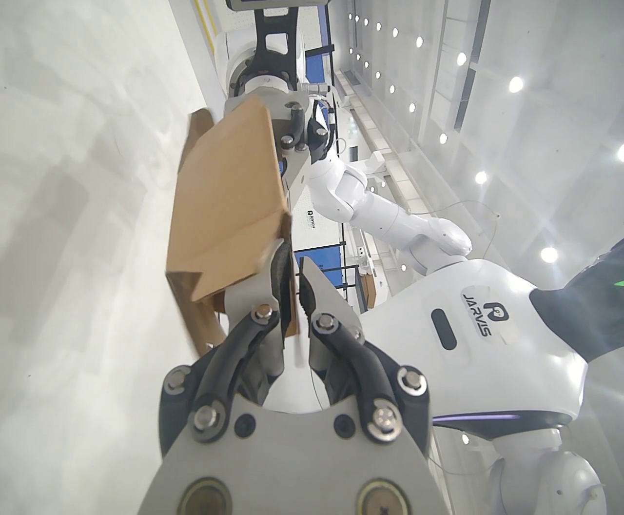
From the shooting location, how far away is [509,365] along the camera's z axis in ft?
1.007

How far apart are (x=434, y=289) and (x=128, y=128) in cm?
52.7

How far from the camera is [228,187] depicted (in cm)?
12.2

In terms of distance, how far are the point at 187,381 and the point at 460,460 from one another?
5.984 metres

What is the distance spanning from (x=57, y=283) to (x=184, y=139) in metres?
0.333

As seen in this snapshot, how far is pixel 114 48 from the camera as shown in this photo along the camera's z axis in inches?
10.09

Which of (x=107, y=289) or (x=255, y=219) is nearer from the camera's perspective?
(x=255, y=219)

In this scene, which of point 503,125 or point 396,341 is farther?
point 503,125

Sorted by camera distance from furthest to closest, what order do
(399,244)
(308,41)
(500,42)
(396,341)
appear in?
(500,42) → (308,41) → (399,244) → (396,341)

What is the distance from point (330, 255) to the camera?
401.9 centimetres

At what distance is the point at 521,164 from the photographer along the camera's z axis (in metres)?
3.206

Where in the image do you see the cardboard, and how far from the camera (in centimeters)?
(224, 195), 12.1 centimeters

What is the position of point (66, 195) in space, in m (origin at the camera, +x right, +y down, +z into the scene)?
(-0.205, -0.059, 0.193)

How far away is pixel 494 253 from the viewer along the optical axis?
3.983 meters

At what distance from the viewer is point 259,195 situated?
0.110 meters

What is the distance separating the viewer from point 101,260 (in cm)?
22.4

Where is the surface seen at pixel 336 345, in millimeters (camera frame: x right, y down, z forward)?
(13, 28, 79)

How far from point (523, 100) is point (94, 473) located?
493.8cm
